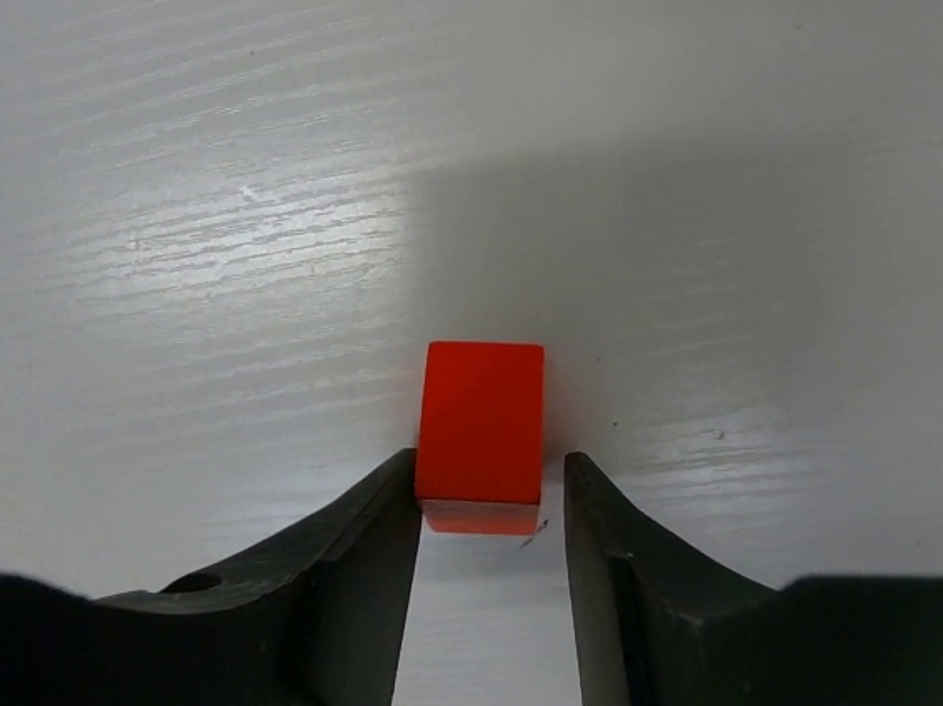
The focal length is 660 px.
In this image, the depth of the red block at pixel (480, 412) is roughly 130 mm.
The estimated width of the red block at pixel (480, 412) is 24 mm.
